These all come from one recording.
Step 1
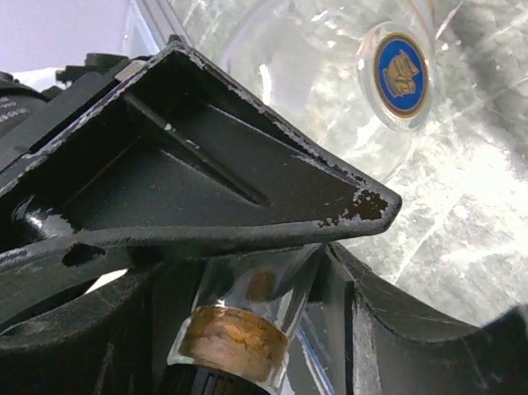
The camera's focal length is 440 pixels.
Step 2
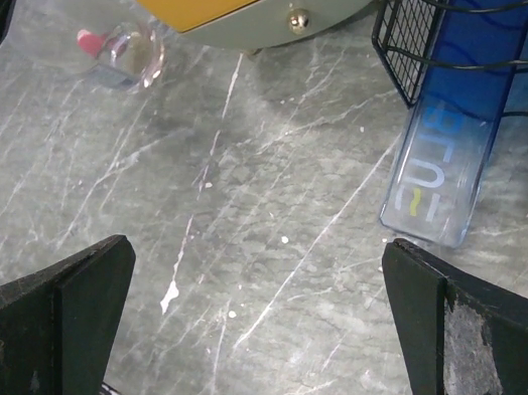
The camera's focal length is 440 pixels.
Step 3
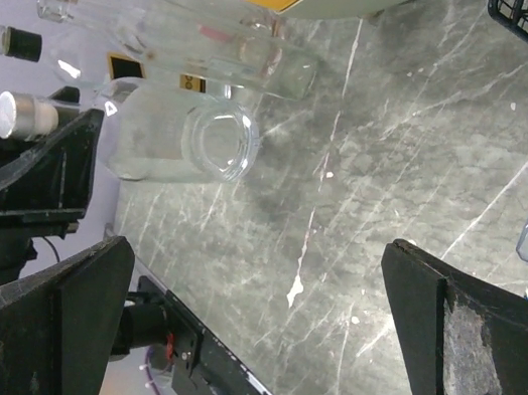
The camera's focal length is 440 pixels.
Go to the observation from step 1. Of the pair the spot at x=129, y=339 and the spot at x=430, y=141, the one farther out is the spot at x=430, y=141.
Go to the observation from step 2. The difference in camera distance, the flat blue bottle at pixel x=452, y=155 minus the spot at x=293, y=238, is -123 mm.
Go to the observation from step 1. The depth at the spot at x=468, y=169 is 244 mm.
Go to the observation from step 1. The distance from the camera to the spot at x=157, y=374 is 103 mm.
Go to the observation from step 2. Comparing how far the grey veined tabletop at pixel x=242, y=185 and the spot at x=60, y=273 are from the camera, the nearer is the spot at x=60, y=273.
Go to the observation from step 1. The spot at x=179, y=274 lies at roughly 125 mm from the camera.
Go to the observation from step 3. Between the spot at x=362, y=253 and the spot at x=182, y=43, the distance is 249 mm.
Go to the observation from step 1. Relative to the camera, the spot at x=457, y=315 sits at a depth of 260 mm.
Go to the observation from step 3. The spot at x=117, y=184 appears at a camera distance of 859 mm.
